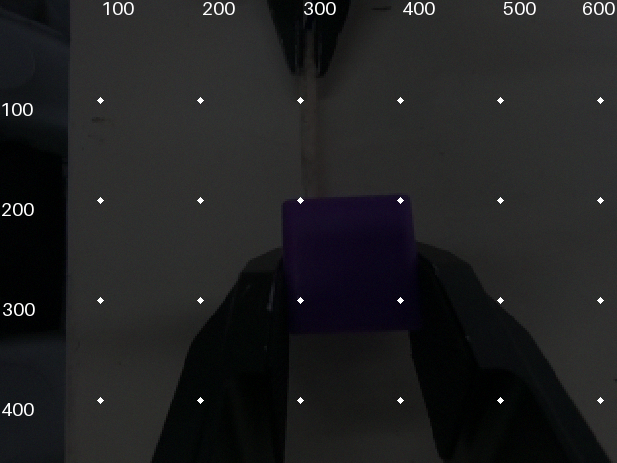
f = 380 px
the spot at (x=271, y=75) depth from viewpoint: 12 cm
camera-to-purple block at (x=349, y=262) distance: 8 cm
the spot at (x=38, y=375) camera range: 23 cm
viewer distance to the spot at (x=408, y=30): 12 cm
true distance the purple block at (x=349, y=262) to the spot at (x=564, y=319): 7 cm
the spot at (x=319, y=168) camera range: 11 cm
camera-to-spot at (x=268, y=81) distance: 12 cm
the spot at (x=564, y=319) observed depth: 10 cm
